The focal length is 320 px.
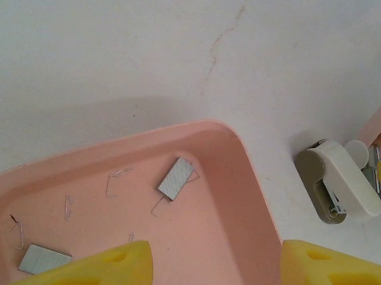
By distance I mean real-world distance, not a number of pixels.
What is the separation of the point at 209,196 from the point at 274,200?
0.184 feet

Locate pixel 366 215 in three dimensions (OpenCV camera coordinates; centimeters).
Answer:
(12.5, 5.3, 21.5)

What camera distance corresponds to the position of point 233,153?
18.1cm

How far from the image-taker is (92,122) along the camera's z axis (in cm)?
18.7

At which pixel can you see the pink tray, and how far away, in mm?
[253,189], 175 mm

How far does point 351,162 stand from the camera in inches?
8.82

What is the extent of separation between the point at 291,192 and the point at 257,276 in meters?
0.073

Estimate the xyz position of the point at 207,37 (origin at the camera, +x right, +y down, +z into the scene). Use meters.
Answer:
(0.014, -0.082, 0.241)

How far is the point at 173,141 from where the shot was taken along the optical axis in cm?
18.1

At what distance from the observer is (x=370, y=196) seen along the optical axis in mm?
217

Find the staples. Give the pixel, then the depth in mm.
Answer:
(176, 178), 193 mm

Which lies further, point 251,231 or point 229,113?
point 229,113

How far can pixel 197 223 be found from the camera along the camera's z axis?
197 millimetres

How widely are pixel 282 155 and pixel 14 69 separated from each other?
0.614ft

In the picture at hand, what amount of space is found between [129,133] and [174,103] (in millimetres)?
38

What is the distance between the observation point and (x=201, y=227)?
197mm

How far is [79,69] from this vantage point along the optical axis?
0.192 m

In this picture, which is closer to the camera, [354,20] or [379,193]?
[379,193]
